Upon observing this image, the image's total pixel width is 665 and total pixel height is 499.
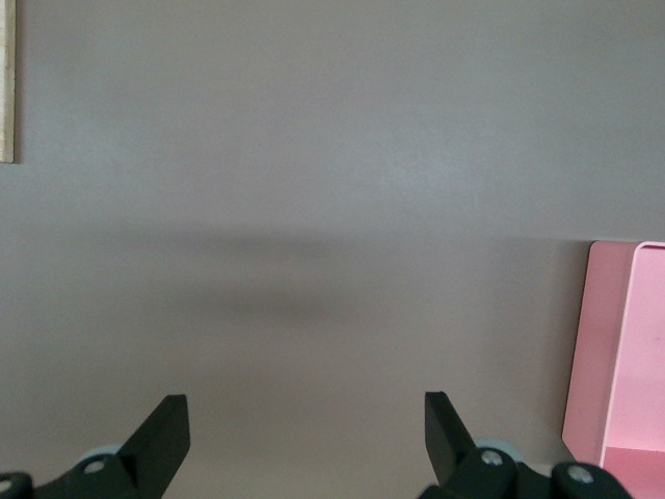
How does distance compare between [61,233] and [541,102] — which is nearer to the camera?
[541,102]

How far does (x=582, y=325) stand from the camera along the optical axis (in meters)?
0.553

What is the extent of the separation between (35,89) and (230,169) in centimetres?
29.3

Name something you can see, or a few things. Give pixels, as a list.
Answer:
- bin (622,352)

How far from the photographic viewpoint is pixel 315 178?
1.821 ft

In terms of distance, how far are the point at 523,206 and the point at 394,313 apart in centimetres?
23.0

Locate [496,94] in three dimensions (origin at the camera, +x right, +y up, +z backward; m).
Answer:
(0.213, 0.208, -0.528)

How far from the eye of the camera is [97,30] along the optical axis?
21.33 inches

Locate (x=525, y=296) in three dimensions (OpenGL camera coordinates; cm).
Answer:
(26.8, -6.4, -56.4)

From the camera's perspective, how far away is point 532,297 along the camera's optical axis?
1.847 ft

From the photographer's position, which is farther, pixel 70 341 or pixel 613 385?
pixel 70 341

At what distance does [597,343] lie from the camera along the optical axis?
515mm

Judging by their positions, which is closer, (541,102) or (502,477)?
(502,477)

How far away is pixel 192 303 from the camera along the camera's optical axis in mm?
587

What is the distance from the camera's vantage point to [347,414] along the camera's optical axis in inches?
23.56

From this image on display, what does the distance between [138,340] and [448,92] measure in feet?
1.856

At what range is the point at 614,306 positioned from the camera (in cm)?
48.8

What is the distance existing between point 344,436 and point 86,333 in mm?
417
